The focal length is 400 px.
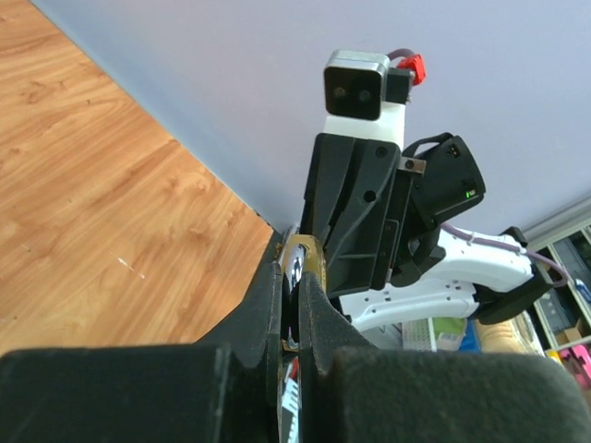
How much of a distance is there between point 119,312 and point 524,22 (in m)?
0.704

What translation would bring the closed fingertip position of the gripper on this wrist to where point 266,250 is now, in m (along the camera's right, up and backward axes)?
(-0.053, -0.035, -0.609)

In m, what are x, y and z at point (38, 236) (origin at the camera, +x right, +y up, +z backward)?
(-0.300, -0.018, -0.458)

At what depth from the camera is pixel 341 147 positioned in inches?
10.67

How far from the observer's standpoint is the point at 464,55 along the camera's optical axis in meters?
0.640

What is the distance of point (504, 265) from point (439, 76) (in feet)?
1.170

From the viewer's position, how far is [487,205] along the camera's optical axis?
0.767 m

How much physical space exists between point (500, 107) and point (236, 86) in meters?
0.464

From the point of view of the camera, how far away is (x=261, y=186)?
2.794 feet

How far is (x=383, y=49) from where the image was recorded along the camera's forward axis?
2.168 ft

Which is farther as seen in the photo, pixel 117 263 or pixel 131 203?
pixel 131 203

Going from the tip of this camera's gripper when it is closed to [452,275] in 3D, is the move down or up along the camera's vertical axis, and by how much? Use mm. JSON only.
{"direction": "down", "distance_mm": 43}

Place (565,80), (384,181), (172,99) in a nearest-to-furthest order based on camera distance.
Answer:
(384,181) < (565,80) < (172,99)

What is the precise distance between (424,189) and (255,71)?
0.490 metres

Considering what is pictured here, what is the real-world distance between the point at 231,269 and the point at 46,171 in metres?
0.301

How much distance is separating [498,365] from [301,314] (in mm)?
66

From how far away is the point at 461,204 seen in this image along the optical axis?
34.7 cm

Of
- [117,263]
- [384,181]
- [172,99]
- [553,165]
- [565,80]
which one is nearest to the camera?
[384,181]

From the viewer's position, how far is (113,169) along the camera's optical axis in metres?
0.595

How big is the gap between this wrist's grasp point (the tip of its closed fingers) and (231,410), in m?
0.110

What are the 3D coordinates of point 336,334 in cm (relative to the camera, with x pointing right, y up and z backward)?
(0.9, -2.4, -8.3)

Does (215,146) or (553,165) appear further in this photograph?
(215,146)

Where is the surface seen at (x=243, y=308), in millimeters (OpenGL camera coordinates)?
(-13, -22, -98)

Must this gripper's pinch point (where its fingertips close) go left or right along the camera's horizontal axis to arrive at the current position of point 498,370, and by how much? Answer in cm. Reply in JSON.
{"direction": "right", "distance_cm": 1.9}

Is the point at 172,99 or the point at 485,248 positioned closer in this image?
the point at 485,248

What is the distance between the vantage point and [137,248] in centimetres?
54.8

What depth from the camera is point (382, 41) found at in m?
0.656
